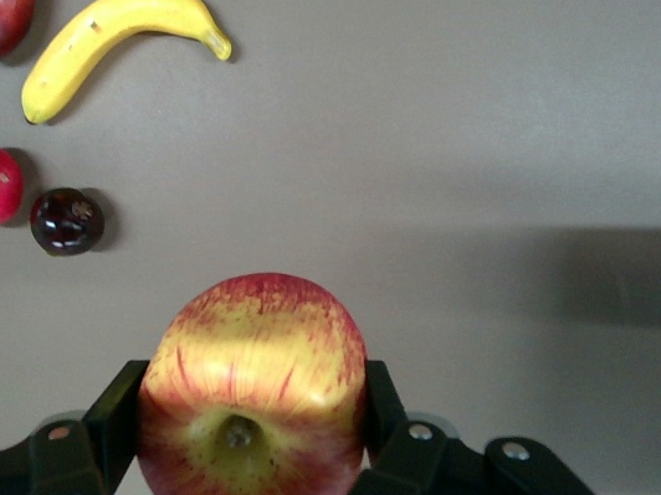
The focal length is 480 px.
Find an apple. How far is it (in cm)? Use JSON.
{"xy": [251, 396], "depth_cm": 12.0}
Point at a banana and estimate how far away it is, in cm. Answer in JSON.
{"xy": [165, 8], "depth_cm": 38.6}
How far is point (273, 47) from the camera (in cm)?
41.8
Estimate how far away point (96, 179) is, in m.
0.448
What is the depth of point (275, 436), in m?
0.123
